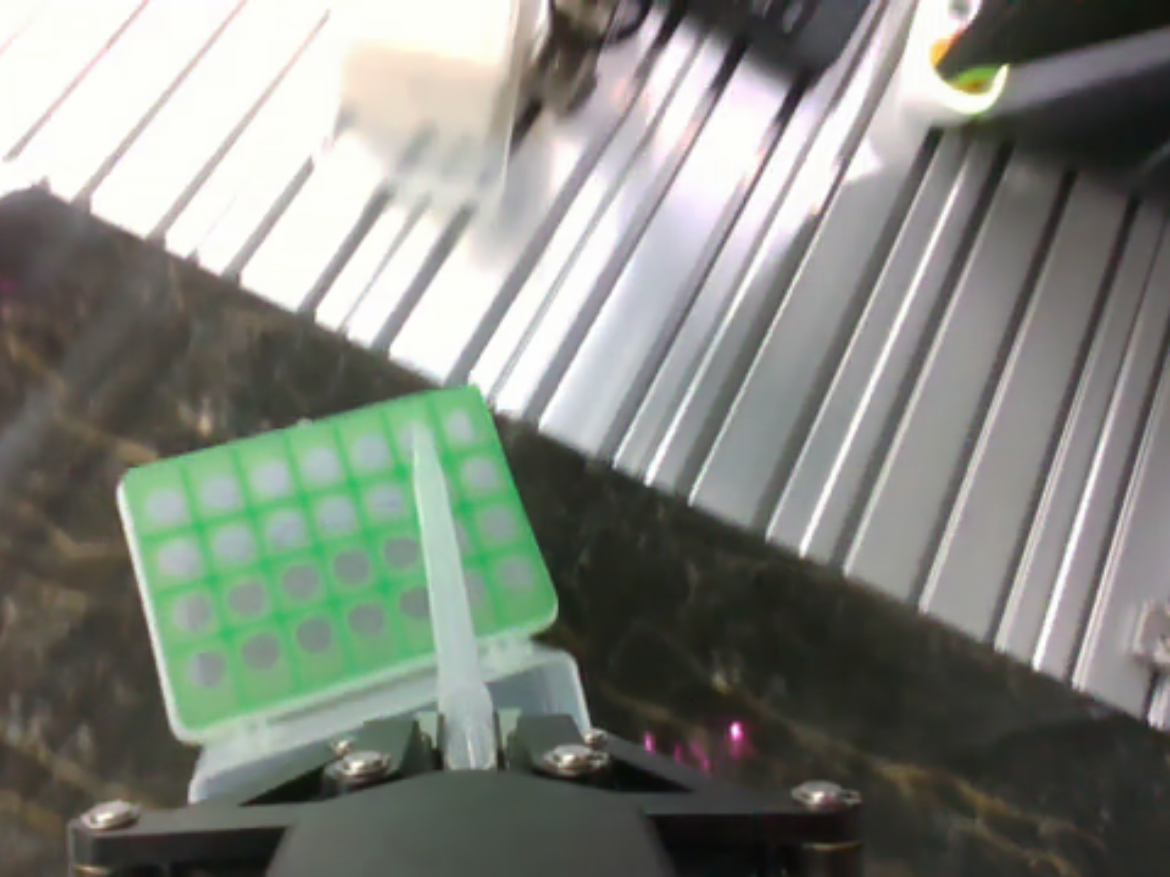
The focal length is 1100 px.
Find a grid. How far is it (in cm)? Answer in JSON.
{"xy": [266, 520], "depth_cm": 34.7}
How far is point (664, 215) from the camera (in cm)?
57.8
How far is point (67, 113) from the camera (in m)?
0.55
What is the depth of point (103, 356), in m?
0.50
